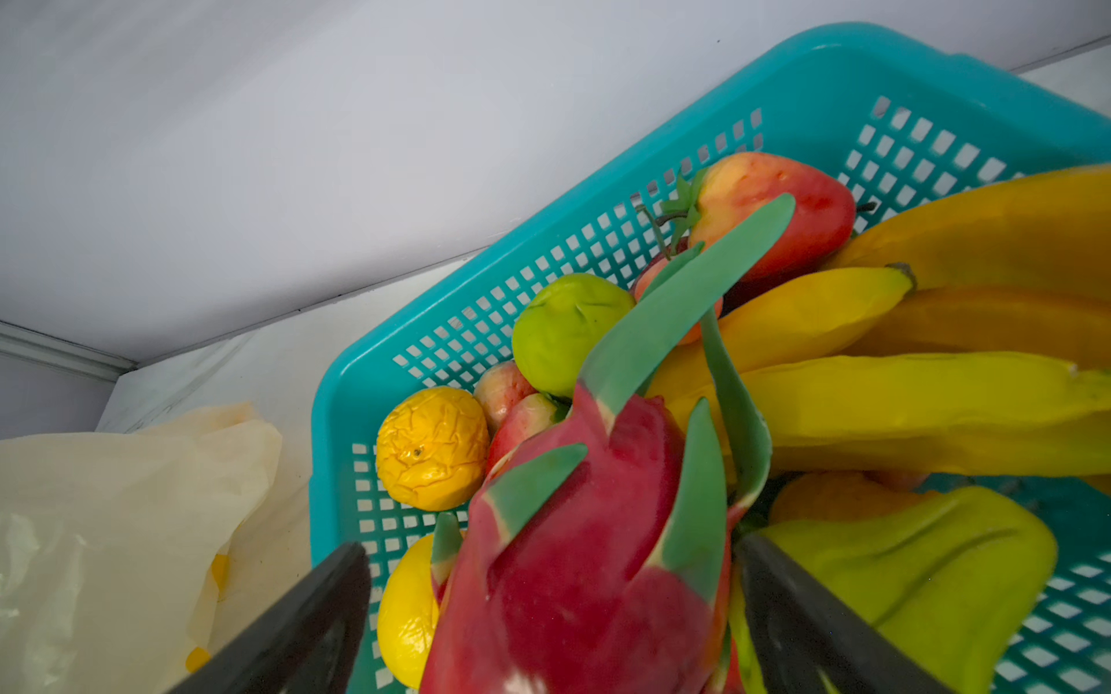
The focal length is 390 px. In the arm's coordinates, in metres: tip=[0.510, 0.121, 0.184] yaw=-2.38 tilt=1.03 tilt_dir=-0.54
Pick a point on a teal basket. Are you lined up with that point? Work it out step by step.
Teal basket: at (912, 121)
Going straight down, the gripper lands at: (544, 557)
Gap right in the picture ≈ 0.152 m
Gap up in the picture ≈ 0.161 m
Picture right, in the arm's axes = (cos(yaw), sin(yaw)) = (cos(-2.38), sin(-2.38)) = (-0.724, -0.690)
Picture up, in the arm's axes = (-sin(yaw), cos(yaw)) = (0.690, -0.724)
Move = gap right × picture right + gap up × picture up = 0.152 × (-0.724, -0.690) + 0.161 × (0.690, -0.724) = (0.001, -0.221) m
New position = tip + move = (0.510, 0.121) + (0.001, -0.221) = (0.511, -0.100) m
Length of the move = √(0.001² + (-0.221)²) = 0.221 m
Lined up (within 0.02 m)? 0.221 ≥ 0.02, so no
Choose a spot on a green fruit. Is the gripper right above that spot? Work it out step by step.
Green fruit: at (580, 305)
Going straight down, the gripper lands at: (544, 557)
Gap right in the picture ≈ -0.009 m (as if seen from straight overhead; perspective puts the point's pixel right of the landing spot)
Gap up in the picture ≈ 0.111 m
Picture right, in the arm's axes = (cos(yaw), sin(yaw)) = (cos(-2.38), sin(-2.38)) = (-0.724, -0.690)
Picture up, in the arm's axes = (-sin(yaw), cos(yaw)) = (0.690, -0.724)
Move = gap right × picture right + gap up × picture up = -0.009 × (-0.724, -0.690) + 0.111 × (0.690, -0.724) = (0.083, -0.074) m
New position = tip + move = (0.510, 0.121) + (0.083, -0.074) = (0.593, 0.047) m
Length of the move = √(0.083² + (-0.074)²) = 0.111 m
Lined up (within 0.02 m)? 0.111 ≥ 0.02, so no
